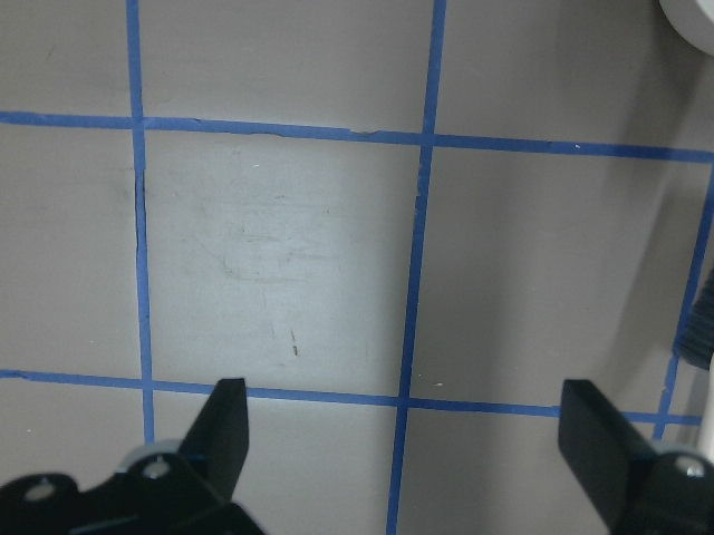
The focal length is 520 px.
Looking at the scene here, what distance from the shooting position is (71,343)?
47.8cm

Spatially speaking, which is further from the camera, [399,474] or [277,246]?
[399,474]

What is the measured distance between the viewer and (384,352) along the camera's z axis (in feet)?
1.553

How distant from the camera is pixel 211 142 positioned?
1.419ft

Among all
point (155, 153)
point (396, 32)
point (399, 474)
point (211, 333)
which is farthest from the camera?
point (399, 474)

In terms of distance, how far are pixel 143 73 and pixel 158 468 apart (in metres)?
0.402

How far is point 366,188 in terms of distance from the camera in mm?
439

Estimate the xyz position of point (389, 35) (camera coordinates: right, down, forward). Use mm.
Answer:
(19, -182, 410)

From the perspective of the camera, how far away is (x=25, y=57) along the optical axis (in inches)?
16.52

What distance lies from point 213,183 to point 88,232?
0.120 metres

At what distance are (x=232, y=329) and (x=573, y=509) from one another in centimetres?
37.2

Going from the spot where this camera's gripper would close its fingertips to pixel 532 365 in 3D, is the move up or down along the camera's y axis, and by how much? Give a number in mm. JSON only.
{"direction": "down", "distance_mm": 51}

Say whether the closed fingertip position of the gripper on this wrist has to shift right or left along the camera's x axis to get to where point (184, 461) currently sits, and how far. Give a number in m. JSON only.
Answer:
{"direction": "left", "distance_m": 0.048}

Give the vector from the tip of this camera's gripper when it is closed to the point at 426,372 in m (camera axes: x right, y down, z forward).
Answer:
(0.044, 0.059, 0.318)

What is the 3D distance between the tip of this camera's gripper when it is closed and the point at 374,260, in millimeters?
297

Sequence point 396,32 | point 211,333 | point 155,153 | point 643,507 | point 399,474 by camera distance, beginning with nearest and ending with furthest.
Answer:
point 643,507, point 396,32, point 155,153, point 211,333, point 399,474

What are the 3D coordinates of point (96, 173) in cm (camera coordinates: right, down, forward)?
(-22.8, -7.8, 44.1)

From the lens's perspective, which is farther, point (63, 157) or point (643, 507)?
point (63, 157)

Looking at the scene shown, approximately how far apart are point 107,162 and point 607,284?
17.33 inches

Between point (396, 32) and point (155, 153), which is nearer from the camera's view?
point (396, 32)

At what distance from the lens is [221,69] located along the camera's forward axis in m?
0.418

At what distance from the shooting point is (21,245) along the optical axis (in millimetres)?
457

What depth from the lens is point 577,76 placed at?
41.4 cm

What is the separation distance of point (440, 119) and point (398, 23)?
0.263 feet

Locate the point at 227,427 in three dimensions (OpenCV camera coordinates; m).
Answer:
(-0.033, 0.038, 0.123)

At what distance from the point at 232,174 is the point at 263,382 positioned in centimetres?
19.1

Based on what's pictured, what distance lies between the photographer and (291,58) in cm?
41.5
